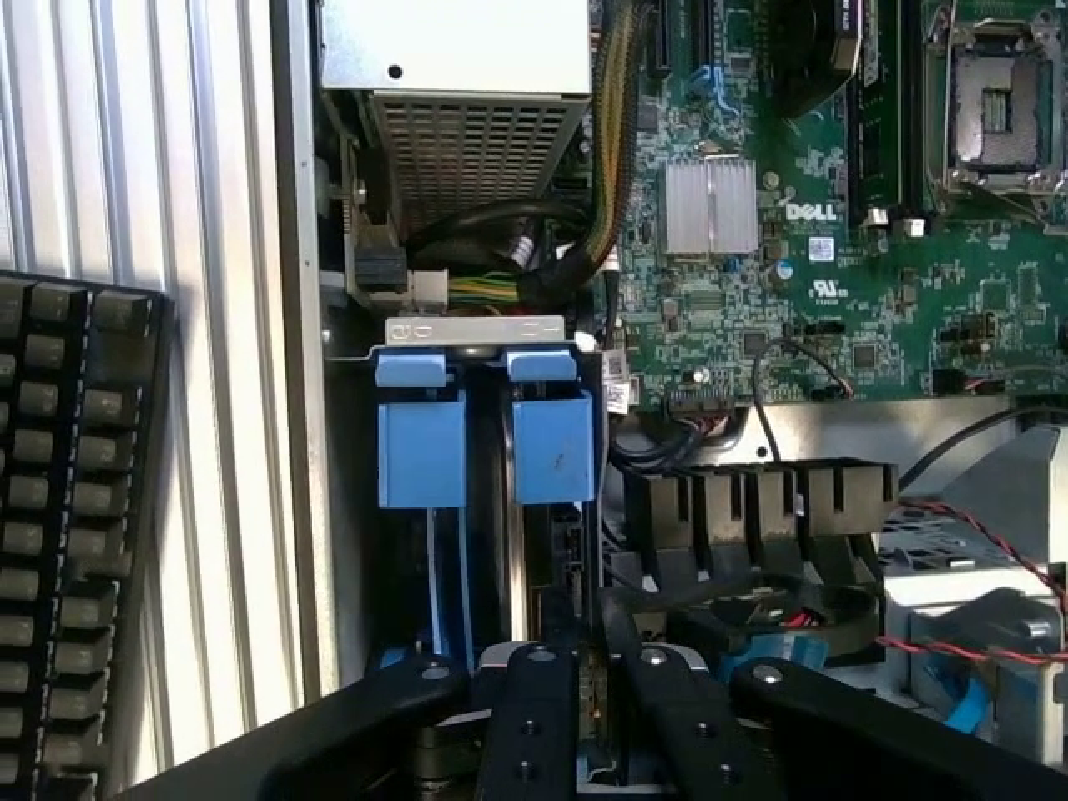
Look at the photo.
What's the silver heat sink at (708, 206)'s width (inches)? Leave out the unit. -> 2
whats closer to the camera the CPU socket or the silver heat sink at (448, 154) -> silver heat sink
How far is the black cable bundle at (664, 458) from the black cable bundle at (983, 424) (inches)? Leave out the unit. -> 6
